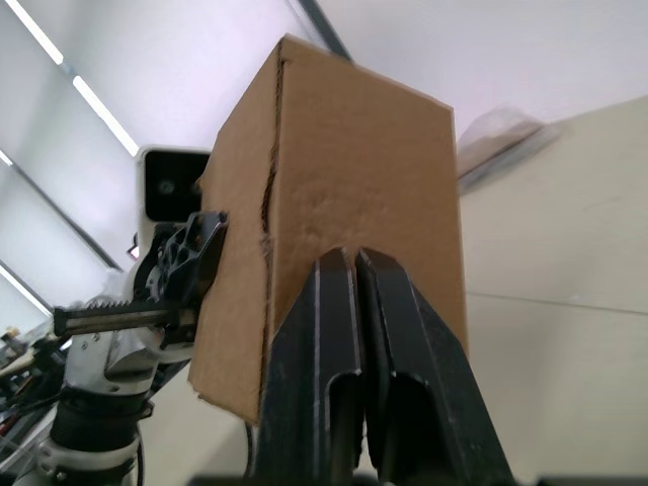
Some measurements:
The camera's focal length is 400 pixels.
Prompt: For the spot at (538, 161) and the spot at (234, 195), how much farther from the camera is the first? No need to be exact.
Response: 41 cm

Prompt: How far does the camera sit from the spot at (256, 276)? No need to be exact.
Response: 11 cm

Prompt: Distance from camera to the spot at (122, 451) minus distance to the spot at (352, 150): what is it? No need to be exact.
Response: 18 cm

Prompt: From the camera's point of view, is the spot at (459, 295) more than 9 cm away?
Response: Yes

Prompt: What's the range from the camera to the spot at (291, 211)? No need to be exact.
Response: 10 cm

Prompt: Find the real distance, not the image one, between the spot at (122, 451) and the spot at (352, 150). No need to be exact.
Response: 30 cm

